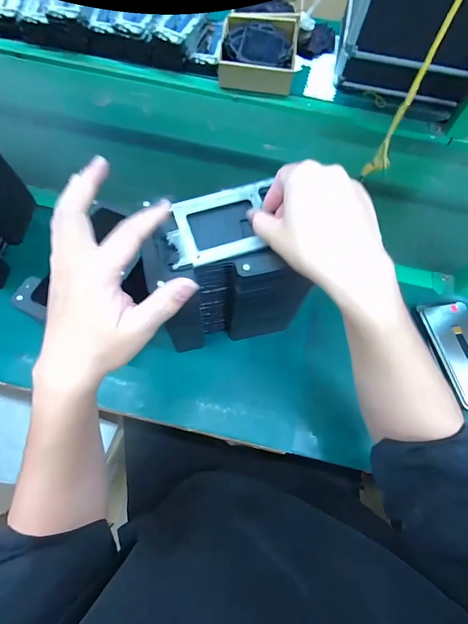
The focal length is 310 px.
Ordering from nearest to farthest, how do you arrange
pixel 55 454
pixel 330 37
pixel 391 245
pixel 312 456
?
pixel 55 454 < pixel 312 456 < pixel 391 245 < pixel 330 37

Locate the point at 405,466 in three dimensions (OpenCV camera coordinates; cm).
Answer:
(15.9, 14.2, 28.7)

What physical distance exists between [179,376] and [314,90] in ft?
2.36

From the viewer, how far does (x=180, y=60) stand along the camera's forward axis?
703mm

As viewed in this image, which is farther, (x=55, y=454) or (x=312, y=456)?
(x=312, y=456)

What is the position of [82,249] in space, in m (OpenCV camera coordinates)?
(-0.117, -0.048, 0.241)

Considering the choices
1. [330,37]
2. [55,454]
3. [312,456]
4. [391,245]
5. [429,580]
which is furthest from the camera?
[330,37]

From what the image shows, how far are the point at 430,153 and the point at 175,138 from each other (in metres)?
0.56

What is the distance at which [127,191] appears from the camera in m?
0.67

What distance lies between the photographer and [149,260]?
29.5cm

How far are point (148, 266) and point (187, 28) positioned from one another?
0.70 meters

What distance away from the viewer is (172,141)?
690 mm

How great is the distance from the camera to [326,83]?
0.73 m

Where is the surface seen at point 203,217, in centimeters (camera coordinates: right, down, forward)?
(-3.1, -9.7, 31.9)

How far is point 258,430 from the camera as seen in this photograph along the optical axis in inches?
17.60

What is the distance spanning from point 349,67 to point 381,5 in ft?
0.47

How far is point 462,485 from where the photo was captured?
256 mm

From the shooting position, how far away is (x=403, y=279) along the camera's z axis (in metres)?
0.56

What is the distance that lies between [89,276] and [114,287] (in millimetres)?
22

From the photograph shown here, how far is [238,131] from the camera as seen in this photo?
2.246 ft

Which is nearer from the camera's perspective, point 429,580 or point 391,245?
point 429,580

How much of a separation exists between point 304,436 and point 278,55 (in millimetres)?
802

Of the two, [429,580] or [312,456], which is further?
[312,456]
